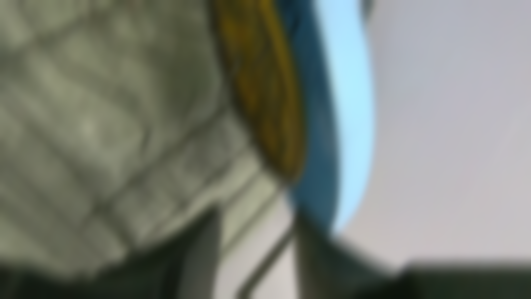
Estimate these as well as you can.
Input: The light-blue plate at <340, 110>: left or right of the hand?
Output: right
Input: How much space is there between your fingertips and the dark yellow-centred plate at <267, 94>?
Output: 10.0 centimetres
